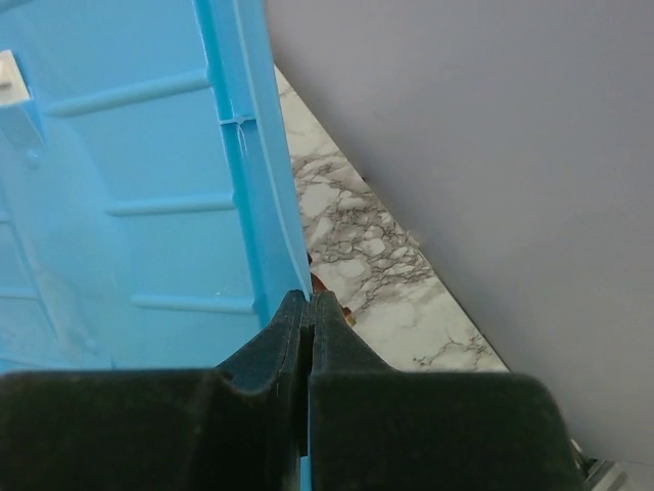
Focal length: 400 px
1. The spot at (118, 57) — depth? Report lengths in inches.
That's 5.4 in.
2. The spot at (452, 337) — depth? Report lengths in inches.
That's 19.0 in.
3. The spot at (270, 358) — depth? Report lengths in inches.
That's 3.3 in.
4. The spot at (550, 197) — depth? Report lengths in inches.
That's 13.6 in.
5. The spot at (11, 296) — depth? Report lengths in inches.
That's 8.1 in.
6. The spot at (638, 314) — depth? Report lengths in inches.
That's 13.0 in.
